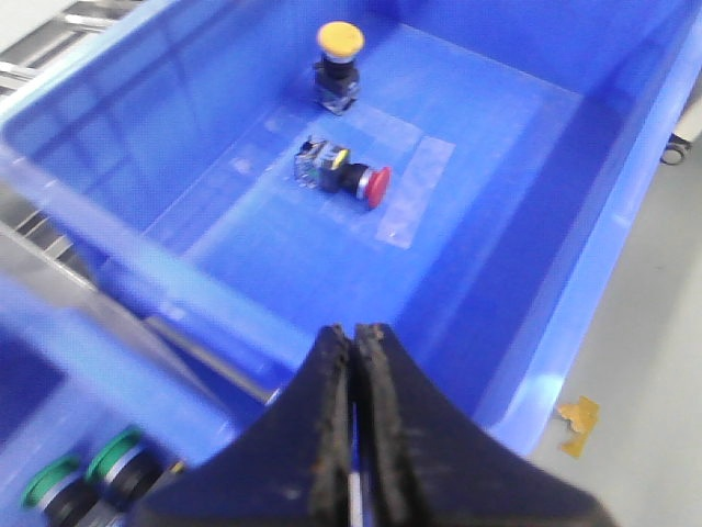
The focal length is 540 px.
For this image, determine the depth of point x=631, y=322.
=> roughly 1264 millimetres
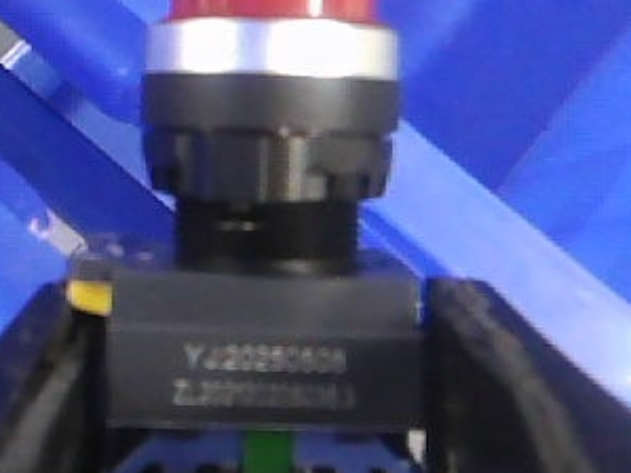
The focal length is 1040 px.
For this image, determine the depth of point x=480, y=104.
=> roughly 353 millimetres
